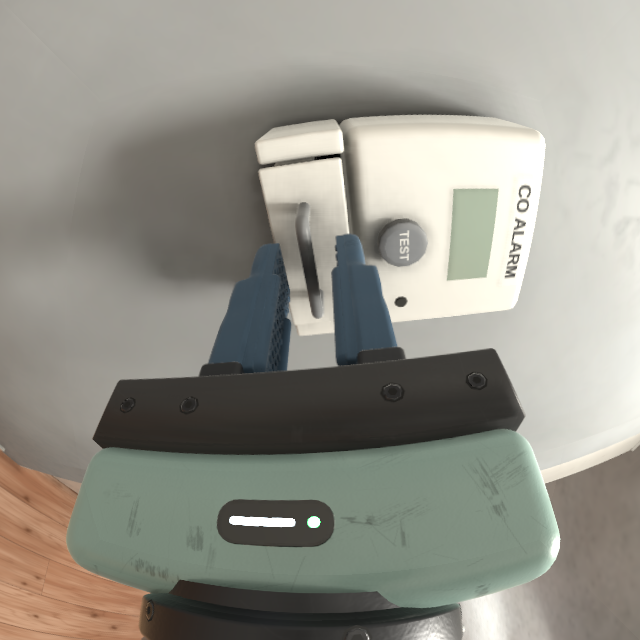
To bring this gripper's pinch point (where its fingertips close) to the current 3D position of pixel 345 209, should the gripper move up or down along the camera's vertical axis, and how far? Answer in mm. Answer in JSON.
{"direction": "up", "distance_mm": 26}

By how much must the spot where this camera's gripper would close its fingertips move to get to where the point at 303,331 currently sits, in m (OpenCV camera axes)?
(-0.006, 0.033, 0.051)

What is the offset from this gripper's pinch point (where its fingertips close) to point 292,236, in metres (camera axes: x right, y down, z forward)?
(-0.010, -0.015, 0.005)

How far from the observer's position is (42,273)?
0.775 feet

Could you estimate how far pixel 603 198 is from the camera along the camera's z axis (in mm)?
188

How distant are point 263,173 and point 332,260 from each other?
0.056m

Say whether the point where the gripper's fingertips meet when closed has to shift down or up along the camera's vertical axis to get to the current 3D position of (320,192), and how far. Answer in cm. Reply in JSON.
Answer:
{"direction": "up", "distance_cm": 3.3}

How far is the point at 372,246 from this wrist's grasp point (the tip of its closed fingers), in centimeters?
3.6

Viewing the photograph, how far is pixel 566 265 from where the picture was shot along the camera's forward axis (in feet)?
0.765

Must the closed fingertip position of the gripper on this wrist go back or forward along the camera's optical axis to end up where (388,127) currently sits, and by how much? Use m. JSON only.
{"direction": "back", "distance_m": 0.024}

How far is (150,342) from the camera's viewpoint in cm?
29.3

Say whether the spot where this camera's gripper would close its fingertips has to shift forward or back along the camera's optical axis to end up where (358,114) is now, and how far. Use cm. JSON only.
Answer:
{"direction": "forward", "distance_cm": 1.9}

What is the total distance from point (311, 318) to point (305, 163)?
0.293 feet

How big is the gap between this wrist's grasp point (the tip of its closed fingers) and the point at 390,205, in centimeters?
4.9

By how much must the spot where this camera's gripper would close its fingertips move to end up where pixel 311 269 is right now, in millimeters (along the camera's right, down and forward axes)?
(0, 4, -9)

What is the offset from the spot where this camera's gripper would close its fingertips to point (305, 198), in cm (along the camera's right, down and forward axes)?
(-0.3, -3.0, -0.8)

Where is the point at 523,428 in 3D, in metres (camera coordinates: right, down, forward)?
(0.314, 0.167, 0.414)

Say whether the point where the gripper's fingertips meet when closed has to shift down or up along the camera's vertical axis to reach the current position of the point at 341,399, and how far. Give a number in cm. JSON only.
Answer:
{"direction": "down", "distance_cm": 4.1}

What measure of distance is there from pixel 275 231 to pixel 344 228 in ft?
0.111

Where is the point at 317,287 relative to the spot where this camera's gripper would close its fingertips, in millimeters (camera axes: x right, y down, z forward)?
(3, 11, -2)
